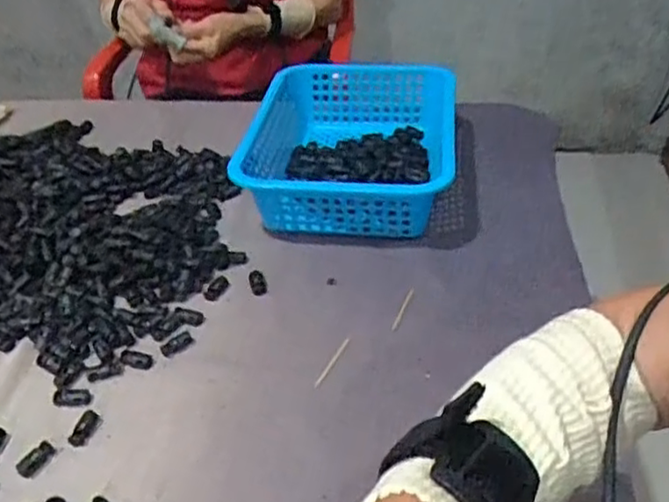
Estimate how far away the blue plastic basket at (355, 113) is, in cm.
75.6
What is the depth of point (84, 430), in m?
0.509
